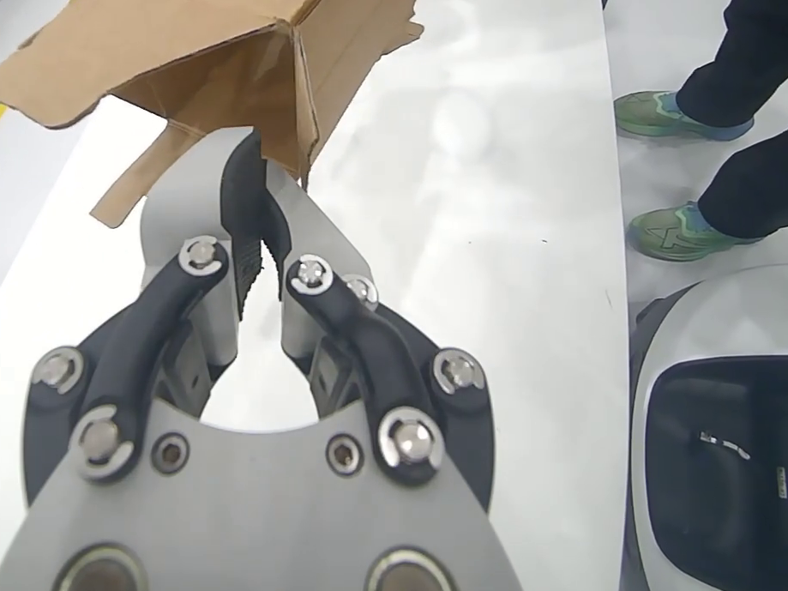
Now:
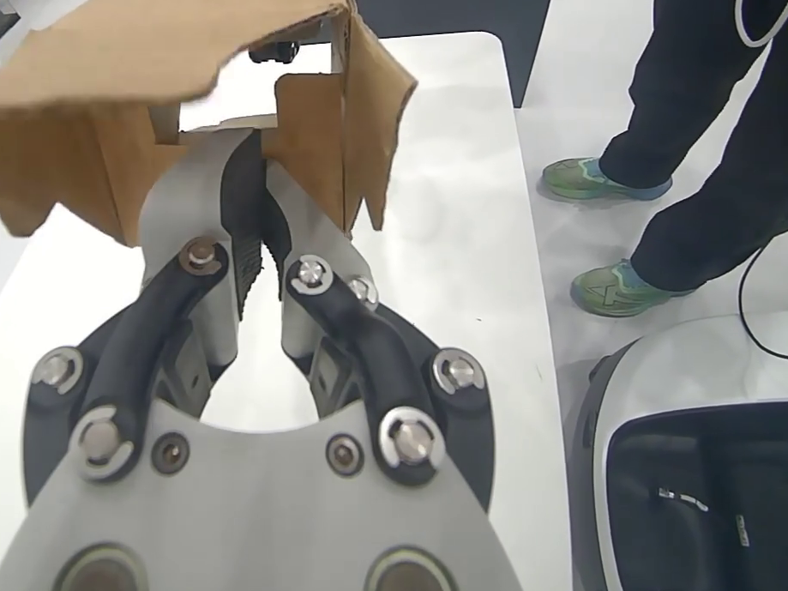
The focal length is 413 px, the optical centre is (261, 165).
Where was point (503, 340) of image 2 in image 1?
[571, 263]
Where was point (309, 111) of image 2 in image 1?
moved
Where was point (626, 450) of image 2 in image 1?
[671, 392]
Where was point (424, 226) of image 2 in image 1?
[488, 141]
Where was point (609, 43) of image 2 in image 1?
out of view
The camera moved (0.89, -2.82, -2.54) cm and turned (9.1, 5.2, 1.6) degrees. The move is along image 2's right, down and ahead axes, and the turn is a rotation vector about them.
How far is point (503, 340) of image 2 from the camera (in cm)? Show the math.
Same point in image 1: (571, 263)
Lens distortion: too large to triangulate
Depth by eye ≈ 33.4 cm
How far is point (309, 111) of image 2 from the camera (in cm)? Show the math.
Same point in image 1: it moved, so can't triangulate
Depth by eye ≈ 12.1 cm
